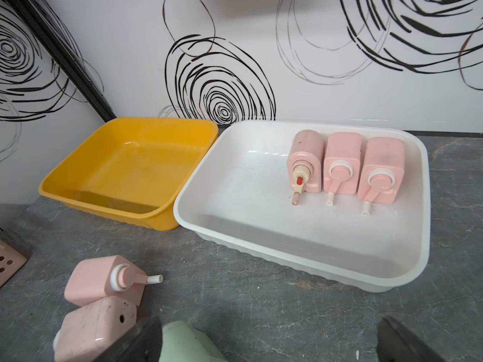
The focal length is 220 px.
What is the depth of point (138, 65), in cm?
60.5
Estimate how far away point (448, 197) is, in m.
0.353
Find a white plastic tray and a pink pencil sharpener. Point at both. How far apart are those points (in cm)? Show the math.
White plastic tray: at (369, 253), depth ≈ 32.4 cm
Pink pencil sharpener: at (104, 276), depth ≈ 29.6 cm
Offset across the image ≈ 36.3 cm
Depth offset = 32.4 − 29.6 = 2.8 cm
Total distance = √(offset across the image² + depth offset²) = √(36.3² + 2.8²) = 36.4 cm
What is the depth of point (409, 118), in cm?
46.8
